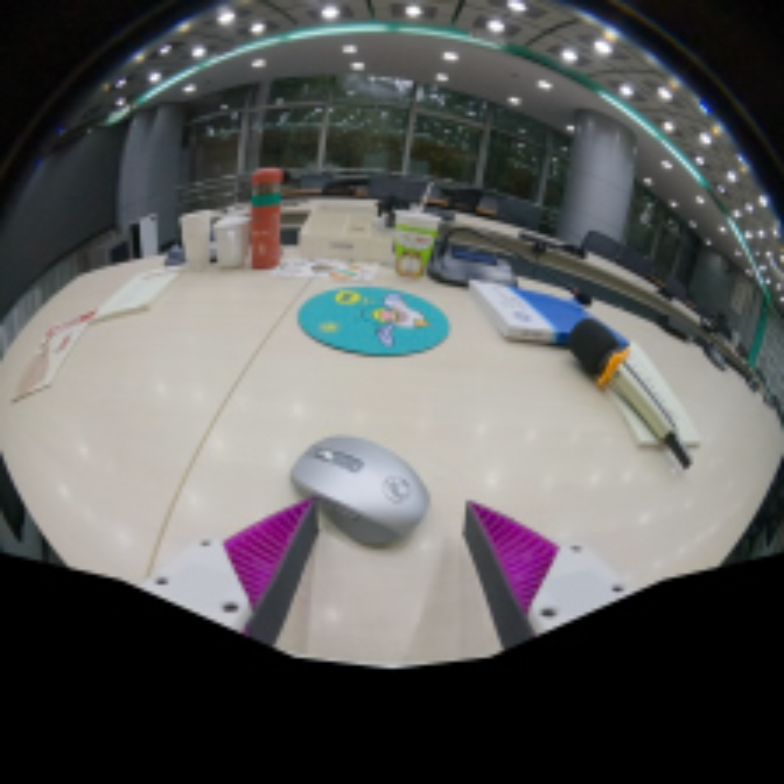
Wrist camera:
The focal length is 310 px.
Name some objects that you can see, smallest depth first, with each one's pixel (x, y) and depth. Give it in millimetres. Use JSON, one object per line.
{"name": "silver computer mouse", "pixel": [365, 488], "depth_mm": 185}
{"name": "black microphone", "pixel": [600, 351], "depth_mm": 353}
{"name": "teal round mouse pad", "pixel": [365, 320], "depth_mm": 420}
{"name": "red bottle", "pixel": [267, 180], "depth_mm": 459}
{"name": "blue and white box", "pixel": [516, 313], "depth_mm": 462}
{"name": "white cup", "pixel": [194, 229], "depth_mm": 502}
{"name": "green and white cup", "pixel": [414, 232], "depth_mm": 505}
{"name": "white cup", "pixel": [229, 232], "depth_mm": 507}
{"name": "white paper", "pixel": [292, 264], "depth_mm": 606}

